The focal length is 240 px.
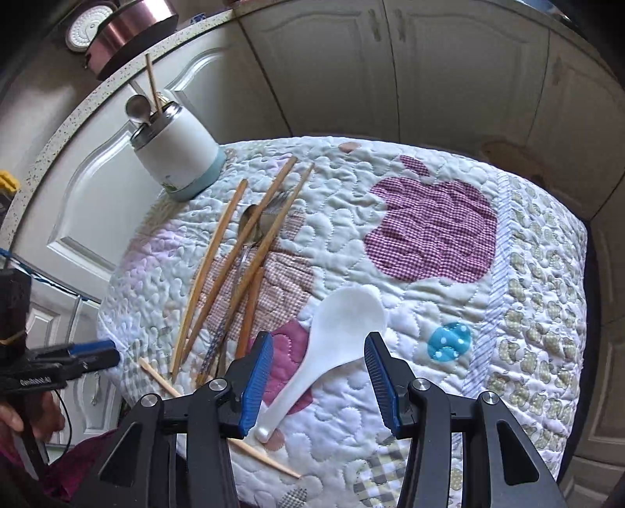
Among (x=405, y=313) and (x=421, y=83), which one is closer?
(x=405, y=313)

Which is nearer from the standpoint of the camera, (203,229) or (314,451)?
(314,451)

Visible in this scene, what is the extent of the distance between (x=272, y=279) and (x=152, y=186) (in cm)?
49.5

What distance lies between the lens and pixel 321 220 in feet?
0.733

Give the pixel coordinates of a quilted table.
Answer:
[527,273]

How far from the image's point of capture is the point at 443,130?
61.6 centimetres

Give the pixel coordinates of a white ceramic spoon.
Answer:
(332, 340)

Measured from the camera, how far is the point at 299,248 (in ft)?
0.716

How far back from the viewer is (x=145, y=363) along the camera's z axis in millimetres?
214

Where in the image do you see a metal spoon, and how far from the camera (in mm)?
[255, 234], 228 mm

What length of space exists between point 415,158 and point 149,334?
0.356m

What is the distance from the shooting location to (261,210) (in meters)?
0.229

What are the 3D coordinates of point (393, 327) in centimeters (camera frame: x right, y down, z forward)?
(5.8, 3.6, 16.8)

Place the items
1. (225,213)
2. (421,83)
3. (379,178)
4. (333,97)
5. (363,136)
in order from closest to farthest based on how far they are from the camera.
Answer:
(379,178) → (225,213) → (421,83) → (333,97) → (363,136)

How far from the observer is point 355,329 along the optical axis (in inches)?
6.78

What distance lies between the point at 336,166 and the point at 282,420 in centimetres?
25.1

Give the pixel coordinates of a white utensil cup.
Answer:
(178, 152)

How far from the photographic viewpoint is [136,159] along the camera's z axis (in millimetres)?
398

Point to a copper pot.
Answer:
(129,27)

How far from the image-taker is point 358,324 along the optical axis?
172 mm

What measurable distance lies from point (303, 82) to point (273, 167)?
0.662 meters

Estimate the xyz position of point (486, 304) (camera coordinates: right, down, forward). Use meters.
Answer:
(0.133, 0.021, 0.153)
